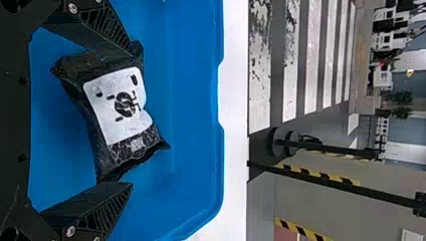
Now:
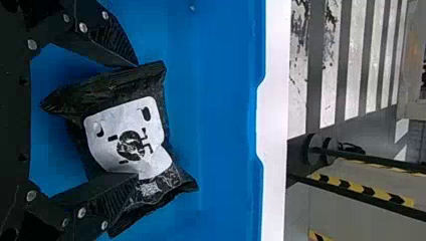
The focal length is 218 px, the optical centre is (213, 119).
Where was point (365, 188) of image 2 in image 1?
[321, 174]
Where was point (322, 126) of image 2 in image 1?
[284, 119]
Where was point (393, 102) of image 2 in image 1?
[345, 99]
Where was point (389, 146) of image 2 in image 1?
[343, 137]
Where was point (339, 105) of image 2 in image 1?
[299, 101]
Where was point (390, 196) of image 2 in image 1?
[342, 179]
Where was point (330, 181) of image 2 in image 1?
[292, 169]
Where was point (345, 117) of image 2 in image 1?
[304, 112]
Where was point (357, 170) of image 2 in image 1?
[315, 159]
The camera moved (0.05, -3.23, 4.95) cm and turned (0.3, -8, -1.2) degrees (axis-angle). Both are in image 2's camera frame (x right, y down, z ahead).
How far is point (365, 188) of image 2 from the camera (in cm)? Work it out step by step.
Same point in image 1: (321, 174)
Lens distortion: small
With the camera's turn undone = (321, 174) rotated by (-0.3, 8, 1.2) degrees = (361, 183)
Shift in y = 183 − 188 = -5 px, too small to triangulate
Depth by eye ≈ 193.9 cm
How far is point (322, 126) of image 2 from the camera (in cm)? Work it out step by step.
Same point in image 1: (284, 119)
Lens distortion: small
With the camera's turn undone = (284, 119) rotated by (-0.3, 8, 1.2) degrees = (319, 122)
Shift in y = 122 − 126 = -4 px, too small to triangulate
Depth by eye ≈ 233.2 cm
